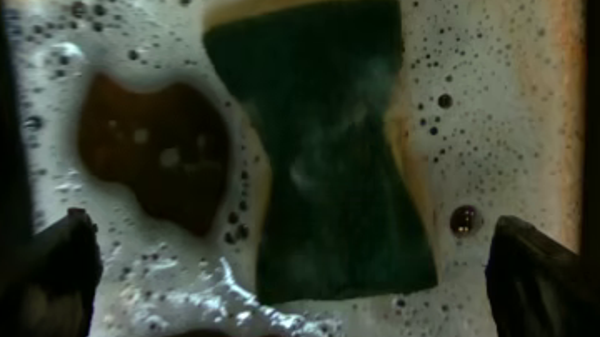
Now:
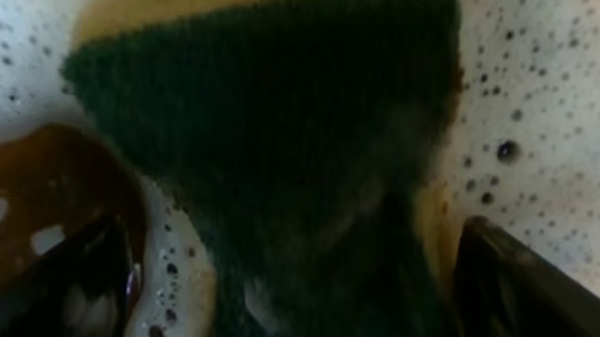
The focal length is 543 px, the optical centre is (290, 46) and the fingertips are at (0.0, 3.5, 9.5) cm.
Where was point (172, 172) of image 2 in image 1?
[252, 97]
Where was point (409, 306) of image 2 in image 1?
[381, 177]
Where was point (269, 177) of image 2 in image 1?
[303, 97]
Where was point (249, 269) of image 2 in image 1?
[292, 151]
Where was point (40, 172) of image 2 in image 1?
[167, 113]
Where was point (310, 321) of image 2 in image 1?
[326, 182]
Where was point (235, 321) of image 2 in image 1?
[284, 187]
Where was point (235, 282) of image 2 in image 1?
[285, 161]
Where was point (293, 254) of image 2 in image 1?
[316, 141]
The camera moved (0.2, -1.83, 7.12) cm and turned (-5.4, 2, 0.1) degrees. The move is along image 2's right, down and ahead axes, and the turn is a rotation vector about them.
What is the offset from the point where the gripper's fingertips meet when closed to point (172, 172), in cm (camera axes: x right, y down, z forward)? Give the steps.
In image 1: (252, 97)
Lens distortion: small
Without the rotation = (252, 97) rotated by (5.4, -2, -0.1) degrees = (233, 46)
Parallax in y = 46 - 172 = -126 px
Pixels from centre = 46 - 46 = 0 px
Depth = (focal length * move down - pixels from centre * move ahead) / parallax = (543 * (-1.83) - 0 * 7.12) / (-126) = (-993.69 - 0) / (-126) = -993.69 / (-126) = 7.9 cm
Right of the camera = (x - centre x) * depth / focal length = (172 - 290) * 7.9 / 543 = -1.7 cm
Down from the camera = (y - centre y) * depth / focal length = (172 - 46) * 7.9 / 543 = 1.8 cm
From the fingertips = (right, down, depth) - fingertips = (-1.7, 1.8, 7.9) - (0.0, 3.5, 9.5) = (-1.7, -1.7, -1.6) cm
Between the fingers? no
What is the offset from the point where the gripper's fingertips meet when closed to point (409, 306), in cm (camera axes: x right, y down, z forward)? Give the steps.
In image 1: (381, 177)
Lens distortion: small
Without the rotation = (381, 177) rotated by (5.4, -2, -0.1) degrees = (360, 123)
Parallax in y = 123 - 306 = -183 px
Pixels from centre = 123 - 46 = 77 px
Depth = (focal length * move down - pixels from centre * move ahead) / parallax = (543 * (-1.83) - 77 * 7.12) / (-183) = (-993.69 - 548.24) / (-183) = -1541.93 / (-183) = 8.4 cm
Right of the camera = (x - centre x) * depth / focal length = (409 - 290) * 8.4 / 543 = 1.8 cm
Down from the camera = (y - centre y) * depth / focal length = (306 - 46) * 8.4 / 543 = 4.0 cm
From the fingertips = (right, down, depth) - fingertips = (1.8, 4.0, 8.4) - (0.0, 3.5, 9.5) = (1.8, 0.5, -1.1) cm
Between the fingers? yes
